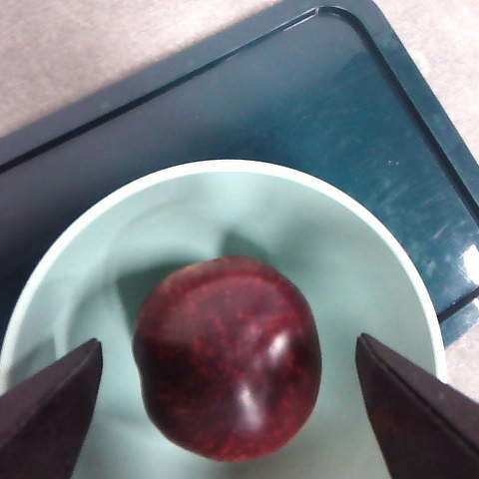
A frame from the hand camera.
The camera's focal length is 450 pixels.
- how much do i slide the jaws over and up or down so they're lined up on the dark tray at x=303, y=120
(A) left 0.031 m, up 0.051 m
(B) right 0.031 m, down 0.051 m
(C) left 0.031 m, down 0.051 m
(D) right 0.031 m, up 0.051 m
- D
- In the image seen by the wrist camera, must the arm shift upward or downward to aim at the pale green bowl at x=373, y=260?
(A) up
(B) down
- A
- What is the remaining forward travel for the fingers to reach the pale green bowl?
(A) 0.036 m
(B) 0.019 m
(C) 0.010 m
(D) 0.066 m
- A
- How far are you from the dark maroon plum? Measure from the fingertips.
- 0.008 m
